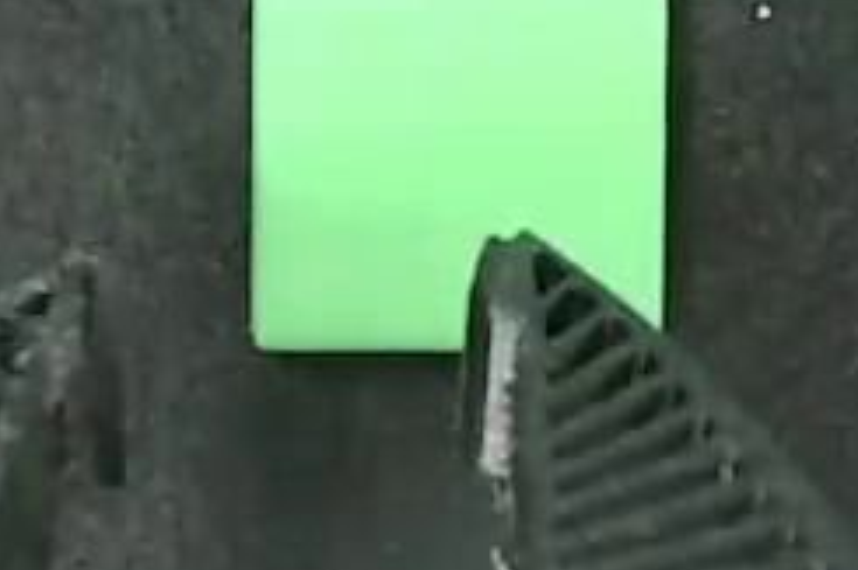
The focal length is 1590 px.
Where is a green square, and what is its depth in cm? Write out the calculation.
Pixel: (457, 96)
Endpoints: (253, 145), (663, 145)
Span in the image = 663 - 253 = 410 px
True span ≈ 3.5 cm
Depth = focal length * true span / span in the image = 1590 * 3.5 / 410 = 13.6 cm
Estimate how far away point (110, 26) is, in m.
0.14
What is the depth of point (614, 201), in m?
0.14
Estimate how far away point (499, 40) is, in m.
0.14
